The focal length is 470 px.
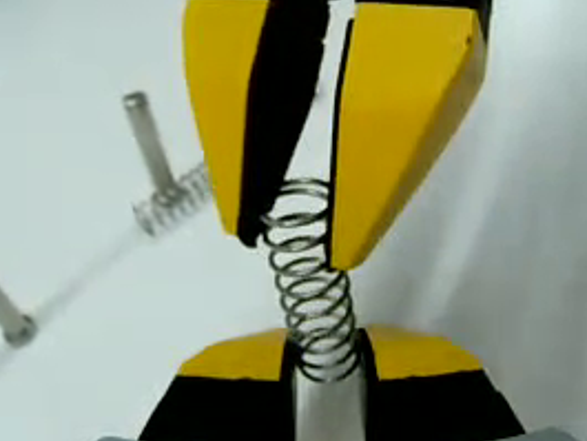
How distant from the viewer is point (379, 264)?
183mm

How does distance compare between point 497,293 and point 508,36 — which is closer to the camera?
point 497,293

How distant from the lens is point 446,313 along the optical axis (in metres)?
0.16

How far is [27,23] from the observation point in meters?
0.56

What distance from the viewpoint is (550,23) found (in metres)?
0.32

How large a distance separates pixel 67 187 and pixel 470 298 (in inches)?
8.56

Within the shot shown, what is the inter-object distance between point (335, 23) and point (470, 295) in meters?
0.29

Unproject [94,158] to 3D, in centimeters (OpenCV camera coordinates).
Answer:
(-12.2, -3.3, 26.9)

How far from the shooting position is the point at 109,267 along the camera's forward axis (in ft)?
0.66

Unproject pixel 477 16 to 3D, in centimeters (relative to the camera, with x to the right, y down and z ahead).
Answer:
(2.8, -3.0, 6.2)

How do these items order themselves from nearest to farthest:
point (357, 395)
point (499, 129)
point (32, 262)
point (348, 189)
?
1. point (348, 189)
2. point (357, 395)
3. point (32, 262)
4. point (499, 129)

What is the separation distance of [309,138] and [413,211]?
3.12 inches

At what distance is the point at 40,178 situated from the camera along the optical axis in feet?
0.86

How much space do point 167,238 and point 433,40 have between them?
6.75 inches

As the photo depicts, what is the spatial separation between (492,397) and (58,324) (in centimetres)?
16.9

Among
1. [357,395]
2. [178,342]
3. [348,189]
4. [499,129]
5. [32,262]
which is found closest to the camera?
[348,189]

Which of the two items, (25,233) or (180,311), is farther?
(25,233)

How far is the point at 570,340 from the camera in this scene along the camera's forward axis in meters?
0.14

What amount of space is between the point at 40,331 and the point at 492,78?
0.941ft

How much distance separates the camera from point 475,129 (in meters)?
0.24

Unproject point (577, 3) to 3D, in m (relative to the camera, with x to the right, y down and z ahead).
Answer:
(0.270, -0.191, 0.350)

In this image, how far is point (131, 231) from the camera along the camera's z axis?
217mm

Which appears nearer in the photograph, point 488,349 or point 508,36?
point 488,349
